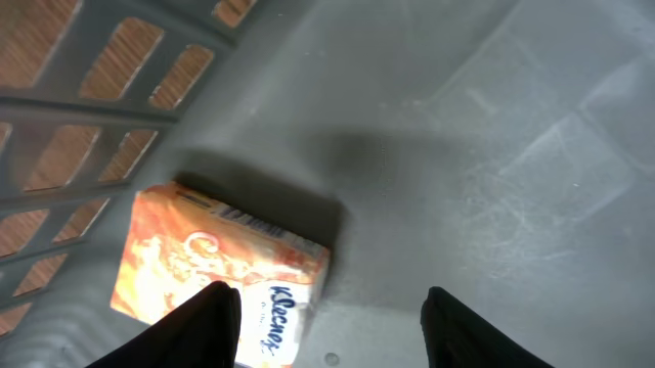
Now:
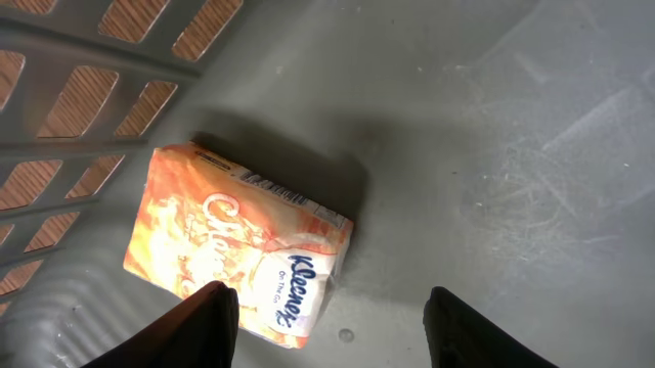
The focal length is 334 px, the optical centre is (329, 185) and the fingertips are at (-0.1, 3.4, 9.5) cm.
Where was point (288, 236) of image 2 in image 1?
[266, 268]
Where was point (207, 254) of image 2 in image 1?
[191, 289]
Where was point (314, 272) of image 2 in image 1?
[294, 301]
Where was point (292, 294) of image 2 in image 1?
[273, 324]
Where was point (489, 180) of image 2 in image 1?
[454, 204]
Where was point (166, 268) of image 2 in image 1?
[152, 305]
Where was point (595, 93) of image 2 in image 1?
[540, 122]
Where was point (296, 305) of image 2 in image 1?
[278, 334]
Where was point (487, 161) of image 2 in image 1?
[450, 187]
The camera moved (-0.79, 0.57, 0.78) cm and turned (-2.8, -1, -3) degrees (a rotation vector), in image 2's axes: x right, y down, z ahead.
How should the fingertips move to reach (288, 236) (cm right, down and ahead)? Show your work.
Same point in image 1: (266, 268)
Lens distortion: small
With the camera's turn undone = (266, 268) rotated by (2.8, 1, 3) degrees = (269, 247)
Parallax in x = 269 - 288 = -19 px
Pixels from centre = 269 - 329 = -60 px
Depth = (focal length * move right - pixels from centre * move ahead) / parallax = (334 * (-0.79) - (-60) * 0.78) / (-19) = (-263.86 - (-46.8)) / (-19) = -217.06 / (-19) = 11.4 cm
Right of the camera = (x - centre x) * depth / focal length = (288 - 329) * 11.4 / 334 = -1.4 cm
Down from the camera = (y - centre y) * depth / focal length = (236 - 185) * 11.4 / 334 = 1.7 cm
Offset = (right, down, depth) - fingertips = (-1.4, 1.7, 11.4) - (-0.1, 3.4, 9.5) = (-1.3, -1.7, 1.9) cm
Would the fingertips close on that exact spot? no
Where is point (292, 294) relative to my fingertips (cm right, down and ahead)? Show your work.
Same point in image 1: (273, 324)
Lens distortion: small
With the camera's turn undone = (273, 324) rotated by (2.8, 1, 3) degrees = (273, 302)
Parallax in x = 273 - 292 = -19 px
Pixels from centre = 273 - 329 = -56 px
Depth = (focal length * move right - pixels from centre * move ahead) / parallax = (334 * (-0.79) - (-56) * 0.78) / (-19) = (-263.86 - (-43.68)) / (-19) = -220.18 / (-19) = 11.6 cm
Right of the camera = (x - centre x) * depth / focal length = (292 - 329) * 11.6 / 334 = -1.3 cm
Down from the camera = (y - centre y) * depth / focal length = (294 - 185) * 11.6 / 334 = 3.8 cm
Offset = (right, down, depth) - fingertips = (-1.3, 3.8, 11.6) - (-0.1, 3.4, 9.5) = (-1.2, 0.4, 2.1) cm
Would the fingertips close on that exact spot? no
